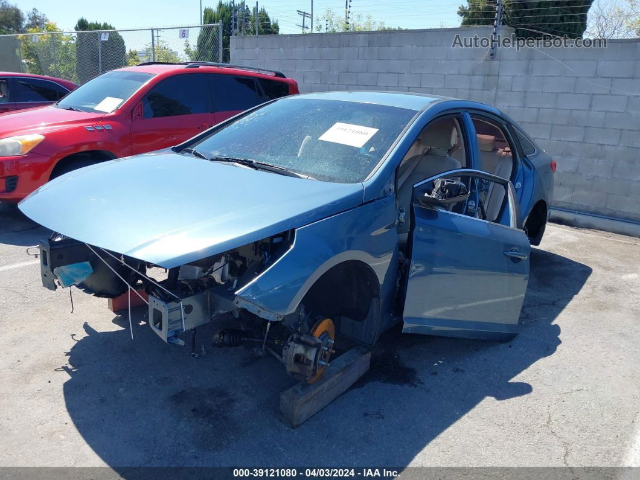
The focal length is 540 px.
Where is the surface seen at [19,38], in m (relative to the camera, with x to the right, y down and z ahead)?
(-9.91, -6.65, 17.75)

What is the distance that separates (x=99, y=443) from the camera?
8.68 feet

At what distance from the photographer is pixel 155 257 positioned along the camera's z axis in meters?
2.26

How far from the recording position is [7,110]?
8594mm

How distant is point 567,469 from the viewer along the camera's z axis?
2750 mm

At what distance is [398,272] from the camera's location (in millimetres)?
3410

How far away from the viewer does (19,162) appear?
5492 millimetres

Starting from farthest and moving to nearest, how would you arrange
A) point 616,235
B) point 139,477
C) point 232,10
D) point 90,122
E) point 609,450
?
point 232,10, point 616,235, point 90,122, point 609,450, point 139,477

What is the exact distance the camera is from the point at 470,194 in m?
3.97

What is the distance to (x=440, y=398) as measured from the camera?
10.8ft

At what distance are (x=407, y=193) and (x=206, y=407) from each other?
216 cm

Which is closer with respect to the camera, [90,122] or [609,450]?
[609,450]

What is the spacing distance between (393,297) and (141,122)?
4347 millimetres

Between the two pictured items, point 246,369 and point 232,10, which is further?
point 232,10

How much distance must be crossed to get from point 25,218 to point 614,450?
633 centimetres

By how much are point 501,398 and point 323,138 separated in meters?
2.00

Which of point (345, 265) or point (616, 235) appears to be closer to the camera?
point (345, 265)

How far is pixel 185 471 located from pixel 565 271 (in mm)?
4719

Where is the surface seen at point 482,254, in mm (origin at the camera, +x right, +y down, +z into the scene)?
(1054, 94, 3496)

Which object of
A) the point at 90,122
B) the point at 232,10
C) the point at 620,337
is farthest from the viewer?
the point at 232,10

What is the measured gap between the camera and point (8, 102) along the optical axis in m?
8.61

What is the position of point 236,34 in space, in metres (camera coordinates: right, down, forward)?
(-2.02, -5.02, 13.12)

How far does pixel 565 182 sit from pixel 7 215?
766cm
